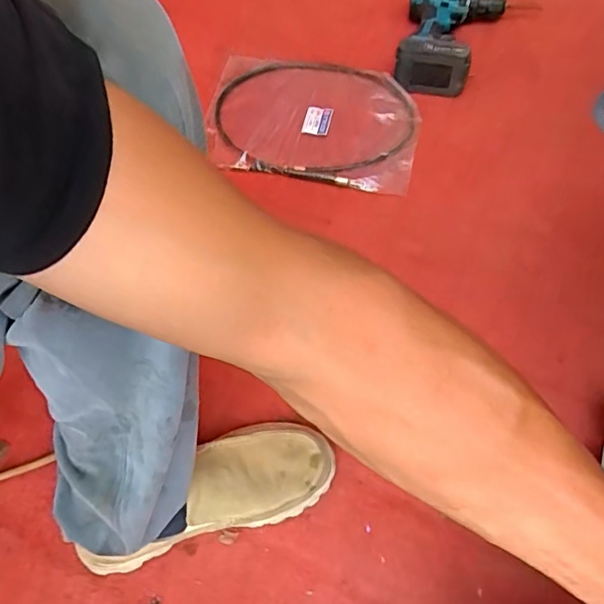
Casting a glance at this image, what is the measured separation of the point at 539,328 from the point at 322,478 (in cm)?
34.8

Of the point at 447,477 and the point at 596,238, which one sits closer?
the point at 447,477

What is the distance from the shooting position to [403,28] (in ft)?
3.11

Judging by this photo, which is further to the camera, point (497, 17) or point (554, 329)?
point (497, 17)

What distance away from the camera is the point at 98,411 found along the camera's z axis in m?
0.39

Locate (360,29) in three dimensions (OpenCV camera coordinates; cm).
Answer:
(10.8, -50.2, 97.0)

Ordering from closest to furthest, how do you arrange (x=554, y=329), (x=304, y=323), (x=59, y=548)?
1. (x=304, y=323)
2. (x=59, y=548)
3. (x=554, y=329)

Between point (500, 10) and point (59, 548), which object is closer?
point (59, 548)

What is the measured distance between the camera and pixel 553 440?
257 mm

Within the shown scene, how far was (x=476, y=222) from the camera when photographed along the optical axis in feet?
2.39

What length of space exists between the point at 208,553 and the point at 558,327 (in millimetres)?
504

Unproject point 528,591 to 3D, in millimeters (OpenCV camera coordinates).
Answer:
(228, 291, 524)

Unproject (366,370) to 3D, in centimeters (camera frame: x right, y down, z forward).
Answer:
(3.0, 3.2, 24.5)

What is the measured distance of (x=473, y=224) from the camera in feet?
2.40

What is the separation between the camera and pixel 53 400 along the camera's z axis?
38.9cm

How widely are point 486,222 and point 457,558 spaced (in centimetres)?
42.8

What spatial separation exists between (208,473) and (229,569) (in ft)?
0.39

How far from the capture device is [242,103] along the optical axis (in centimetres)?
91.0

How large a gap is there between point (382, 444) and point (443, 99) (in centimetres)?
73.4

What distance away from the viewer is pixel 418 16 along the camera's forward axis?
0.92 meters

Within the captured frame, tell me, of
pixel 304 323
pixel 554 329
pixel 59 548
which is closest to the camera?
pixel 304 323

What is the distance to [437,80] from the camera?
817mm

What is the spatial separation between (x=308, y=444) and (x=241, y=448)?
0.235ft
